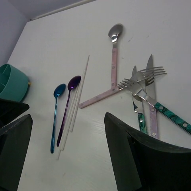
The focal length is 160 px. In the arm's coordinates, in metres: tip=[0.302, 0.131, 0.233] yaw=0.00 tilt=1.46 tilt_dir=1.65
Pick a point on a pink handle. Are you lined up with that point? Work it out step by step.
Pink handle: pixel (115, 31)
Where the gripper would land, going straight down: (136, 154)
Error right in the picture ≈ 0.022 m (measured in the arm's xy plane; from this camera angle, the point appears left of the landing spot)
Error up in the picture ≈ 0.315 m
Picture right, in the arm's axes = (cos(yaw), sin(yaw)) = (cos(0.00), sin(0.00)) = (1.000, 0.000)
Picture up, in the arm's axes = (-sin(yaw), cos(yaw)) = (0.000, 1.000)
Move = error right * picture right + error up * picture up = 0.022 * (1.000, 0.000) + 0.315 * (0.000, 1.000) = (0.022, 0.315) m
Target = tip + move = (0.302, 0.131) + (0.022, 0.315) = (0.324, 0.446) m
Length of the move = sqrt(0.022^2 + 0.315^2) = 0.316 m
Lined up (within 0.02 m)? 0.316 >= 0.02, so no
